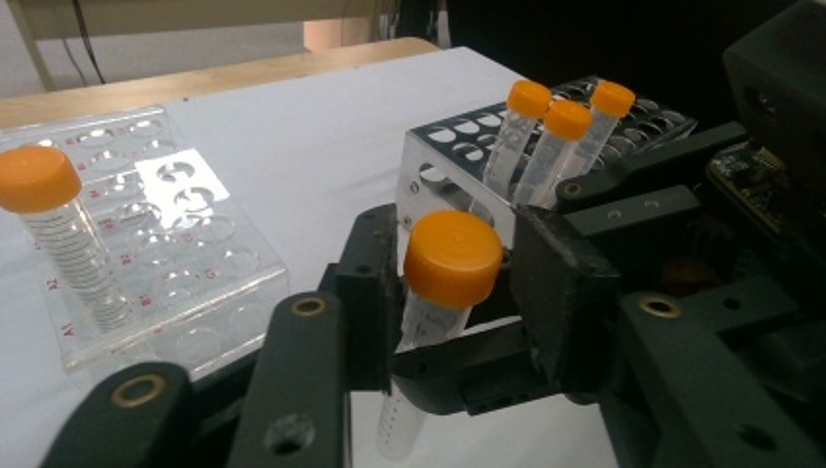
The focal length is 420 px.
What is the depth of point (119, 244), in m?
0.172
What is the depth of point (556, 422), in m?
0.218
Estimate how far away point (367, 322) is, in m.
0.078
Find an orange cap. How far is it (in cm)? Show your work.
Pixel: (454, 248)
Edges: (410, 245), (495, 273)
Size in pixels = sqrt((495 - 410)^2 + (273 - 245)^2) = 89 px
Physical size: about 2.0 cm
Distance from the camera = focal length * physical size / size in pixels = 420 * 2.0 / 89 = 9.4 cm
